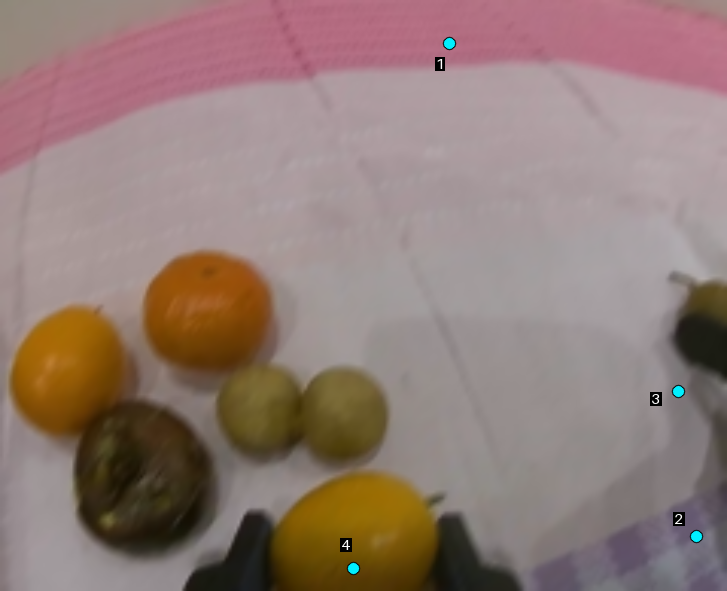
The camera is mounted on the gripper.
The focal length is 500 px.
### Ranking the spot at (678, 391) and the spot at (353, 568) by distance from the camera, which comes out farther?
The spot at (678, 391).

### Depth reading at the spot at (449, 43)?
28.2 cm.

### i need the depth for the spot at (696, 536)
11.8 cm.

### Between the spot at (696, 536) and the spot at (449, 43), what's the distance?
29.0 cm.

